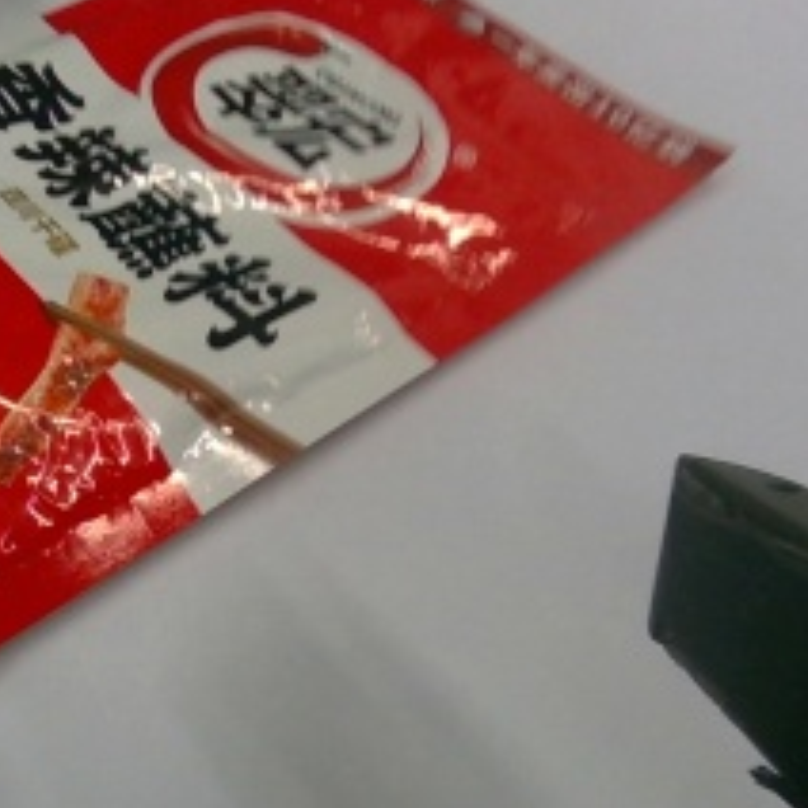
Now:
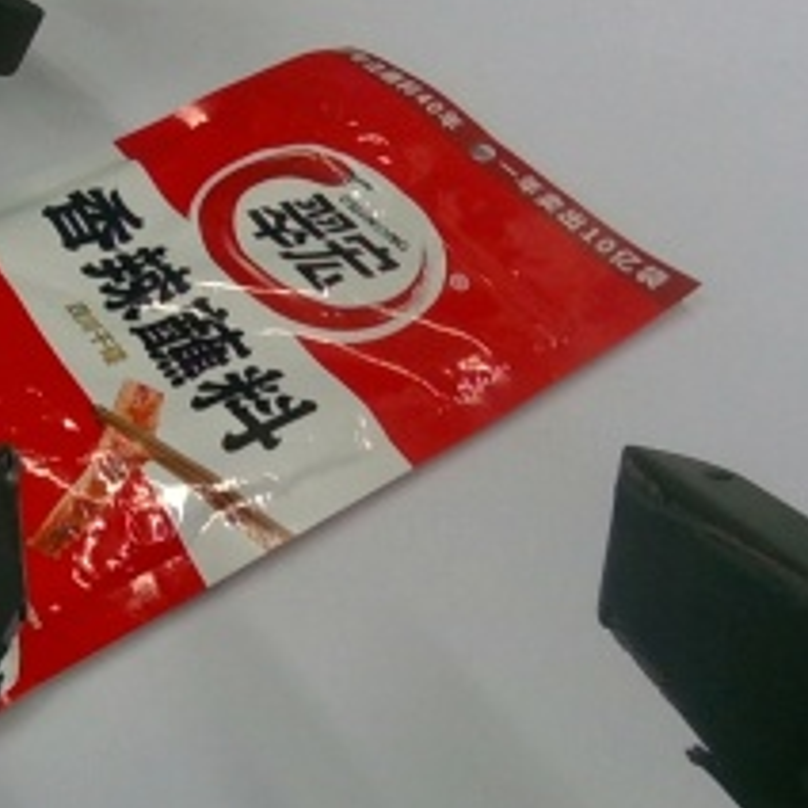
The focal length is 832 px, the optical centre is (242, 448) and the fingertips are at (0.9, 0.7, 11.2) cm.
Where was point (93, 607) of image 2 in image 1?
[60, 546]
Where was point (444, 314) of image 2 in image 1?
[450, 192]
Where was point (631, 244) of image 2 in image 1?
[650, 113]
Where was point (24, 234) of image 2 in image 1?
out of view
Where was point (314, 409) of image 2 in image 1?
[312, 299]
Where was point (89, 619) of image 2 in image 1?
[57, 561]
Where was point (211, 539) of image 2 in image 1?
[200, 460]
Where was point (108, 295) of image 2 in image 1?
[49, 180]
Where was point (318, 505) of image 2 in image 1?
[328, 410]
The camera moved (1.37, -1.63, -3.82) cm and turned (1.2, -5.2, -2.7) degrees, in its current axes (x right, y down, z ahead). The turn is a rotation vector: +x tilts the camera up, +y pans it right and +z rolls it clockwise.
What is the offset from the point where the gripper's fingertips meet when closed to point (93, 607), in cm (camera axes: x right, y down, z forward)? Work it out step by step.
In image 1: (60, 546)
Lens distortion: small
Without the rotation = (60, 546) rotated by (-1.2, 5.2, 2.7) degrees = (133, 555)
Disparity in y = 555 - 607 = -52 px
Pixels from centre = 555 - 448 = 107 px
Depth = (focal length × move down - pixels from centre × move ahead) / disparity = (832 × (-1.63) - 107 × (-3.82)) / (-52) = (-1356.16 - (-408.74)) / (-52) = -947.42 / (-52) = 18.2 cm
Right of the camera = (x - centre x) × depth / focal length = (93 - 242) × 18.2 / 832 = -3.3 cm
Down from the camera = (y - centre y) × depth / focal length = (607 - 448) × 18.2 / 832 = 3.5 cm
From the fingertips = (right, down, depth) - fingertips = (-3.3, 3.5, 18.2) - (0.9, 0.7, 11.2) = (-4.2, 2.8, 7.0) cm
Would the fingertips close on that exact spot? no
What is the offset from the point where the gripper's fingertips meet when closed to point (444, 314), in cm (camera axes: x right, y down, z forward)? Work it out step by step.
In image 1: (450, 192)
Lens distortion: small
Without the rotation = (450, 192) rotated by (-1.2, 5.2, 2.7) degrees = (543, 216)
Disparity in x = 543 - 444 = 99 px
Pixels from centre = 543 - 242 = 301 px
Depth = (focal length × move right - pixels from centre × move ahead) / disparity = (832 × 1.37 - 301 × (-3.82)) / 99 = (1139.84 - (-1149.82)) / 99 = 2289.66 / 99 = 23.1 cm
Right of the camera = (x - centre x) × depth / focal length = (444 - 242) × 23.1 / 832 = 5.6 cm
Down from the camera = (y - centre y) × depth / focal length = (314 - 448) × 23.1 / 832 = -3.7 cm
From the fingertips = (right, down, depth) - fingertips = (5.6, -3.7, 23.1) - (0.9, 0.7, 11.2) = (4.7, -4.4, 11.9) cm
Would the fingertips close on that exact spot? no
